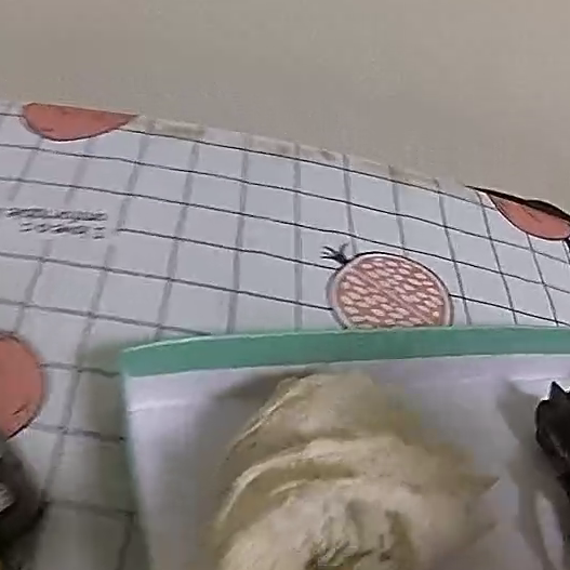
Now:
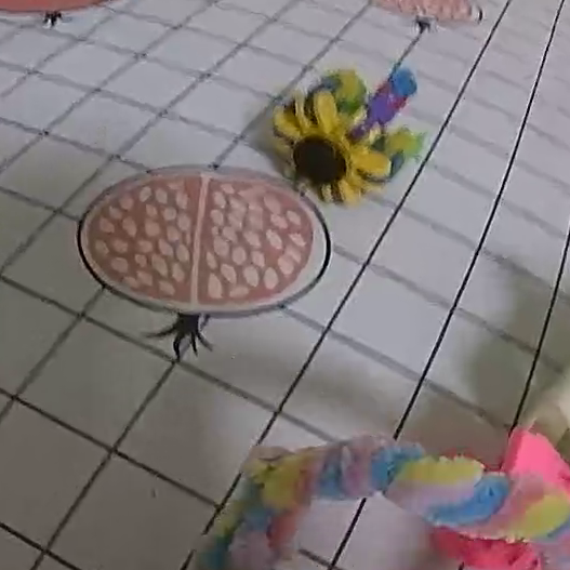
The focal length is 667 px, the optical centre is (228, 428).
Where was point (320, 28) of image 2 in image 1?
out of view
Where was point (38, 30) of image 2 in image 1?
out of view
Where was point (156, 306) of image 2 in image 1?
out of view
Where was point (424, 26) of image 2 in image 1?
out of view
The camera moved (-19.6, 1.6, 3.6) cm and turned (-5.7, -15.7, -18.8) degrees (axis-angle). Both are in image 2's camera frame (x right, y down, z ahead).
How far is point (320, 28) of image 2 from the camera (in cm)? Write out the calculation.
Match in image 1: out of view, so can't triangulate
Estimated depth ≈ 24.9 cm
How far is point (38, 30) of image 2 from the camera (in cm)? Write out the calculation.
Match in image 1: out of view, so can't triangulate
Estimated depth ≈ 23.3 cm
